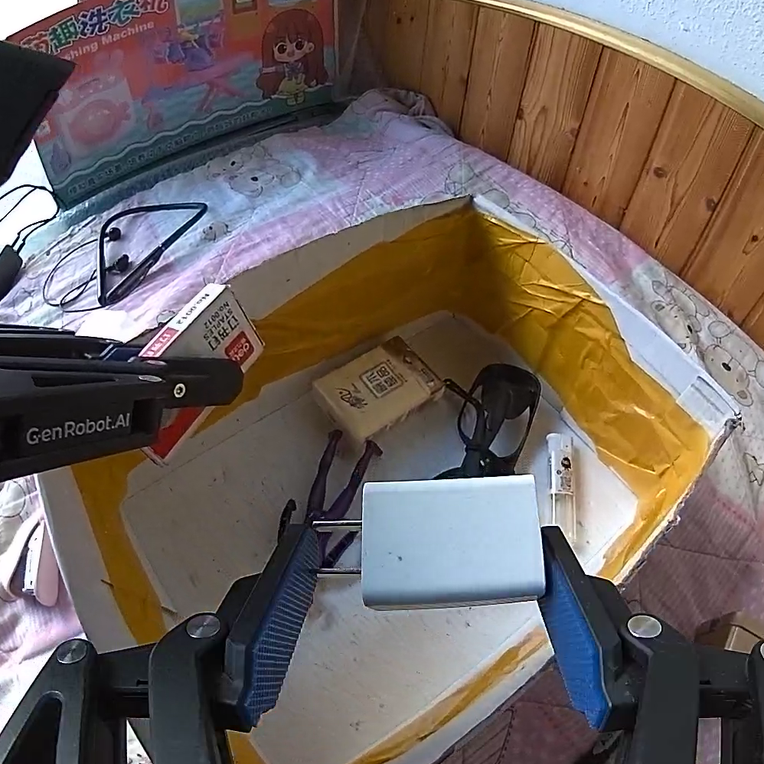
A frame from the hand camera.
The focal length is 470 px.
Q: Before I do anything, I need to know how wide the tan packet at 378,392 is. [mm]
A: 70 millimetres.
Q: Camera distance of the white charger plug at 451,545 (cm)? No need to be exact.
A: 10 centimetres.
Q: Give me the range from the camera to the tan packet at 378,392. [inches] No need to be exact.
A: 11 inches.
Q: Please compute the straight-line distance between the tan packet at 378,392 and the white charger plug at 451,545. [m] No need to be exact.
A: 0.19 metres.
